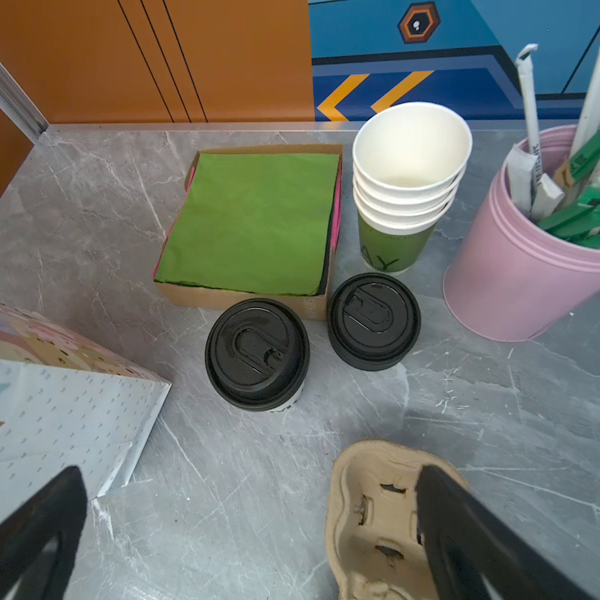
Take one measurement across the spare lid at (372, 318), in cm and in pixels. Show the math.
Physical size ~ 9.4 cm
Edges: (367, 273), (379, 370)
Size in the image = sqrt((379 - 367)**2 + (370 - 273)**2) = 98 px
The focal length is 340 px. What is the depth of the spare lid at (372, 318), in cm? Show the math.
Depth = focal length * physical size / size in the image = 340 * 9.4 / 98 = 32.6 cm
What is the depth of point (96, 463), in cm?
30.3
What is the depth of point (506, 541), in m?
0.07
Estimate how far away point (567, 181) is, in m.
0.25
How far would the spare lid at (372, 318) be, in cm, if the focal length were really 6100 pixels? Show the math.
Depth = focal length * physical size / size in the image = 6100 * 9.4 / 98 = 585.1 cm
